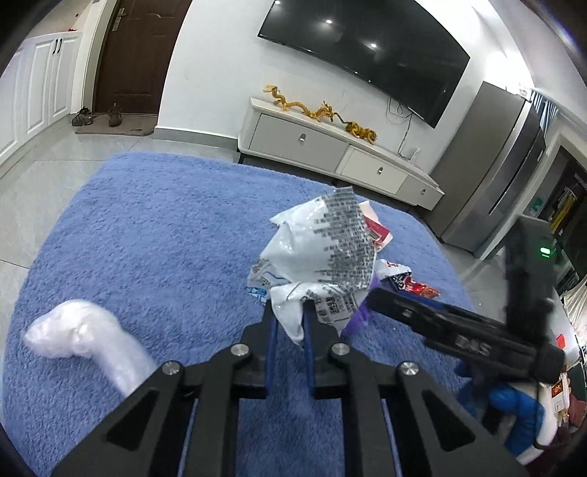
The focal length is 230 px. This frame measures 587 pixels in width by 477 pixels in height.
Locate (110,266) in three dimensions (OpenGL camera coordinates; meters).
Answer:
(-0.142, -0.015, -0.135)

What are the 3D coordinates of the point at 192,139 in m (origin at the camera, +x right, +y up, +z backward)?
(-0.674, 0.734, -1.308)

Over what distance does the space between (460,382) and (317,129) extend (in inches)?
52.24

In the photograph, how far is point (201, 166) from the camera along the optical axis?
10.70 inches

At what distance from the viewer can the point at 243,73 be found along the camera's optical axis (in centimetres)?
107.0

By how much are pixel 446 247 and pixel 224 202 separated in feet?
7.282

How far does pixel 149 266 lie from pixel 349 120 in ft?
5.511

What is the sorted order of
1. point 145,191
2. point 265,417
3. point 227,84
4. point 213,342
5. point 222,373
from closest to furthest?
point 222,373
point 265,417
point 213,342
point 145,191
point 227,84

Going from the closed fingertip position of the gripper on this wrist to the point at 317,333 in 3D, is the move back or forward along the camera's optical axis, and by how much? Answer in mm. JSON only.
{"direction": "back", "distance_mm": 35}

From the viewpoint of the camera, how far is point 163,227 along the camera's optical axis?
183 mm

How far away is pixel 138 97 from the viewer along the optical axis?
1310mm

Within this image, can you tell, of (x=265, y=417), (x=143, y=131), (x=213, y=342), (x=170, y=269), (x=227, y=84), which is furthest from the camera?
(x=143, y=131)

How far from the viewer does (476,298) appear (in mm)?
1387

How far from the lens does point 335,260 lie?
0.407 ft

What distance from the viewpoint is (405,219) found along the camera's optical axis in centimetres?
40.7

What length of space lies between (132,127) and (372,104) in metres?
1.859

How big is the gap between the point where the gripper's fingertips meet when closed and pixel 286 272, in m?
0.020

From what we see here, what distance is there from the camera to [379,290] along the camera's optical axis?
6.47 inches

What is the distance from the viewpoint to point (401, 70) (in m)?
1.088

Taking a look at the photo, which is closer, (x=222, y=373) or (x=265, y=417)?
(x=222, y=373)

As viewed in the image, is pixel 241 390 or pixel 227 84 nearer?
pixel 241 390

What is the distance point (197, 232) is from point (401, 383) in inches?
7.58

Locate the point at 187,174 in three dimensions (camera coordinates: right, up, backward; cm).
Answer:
(-13.0, 9.2, -25.1)

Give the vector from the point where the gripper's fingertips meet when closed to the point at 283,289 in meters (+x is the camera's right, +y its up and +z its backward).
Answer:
(-0.004, 0.012, 0.007)

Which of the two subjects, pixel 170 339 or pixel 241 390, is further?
pixel 170 339

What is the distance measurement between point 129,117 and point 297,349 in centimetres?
221.1

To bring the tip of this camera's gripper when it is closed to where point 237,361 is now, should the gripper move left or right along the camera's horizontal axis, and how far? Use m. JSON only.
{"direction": "left", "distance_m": 0.019}
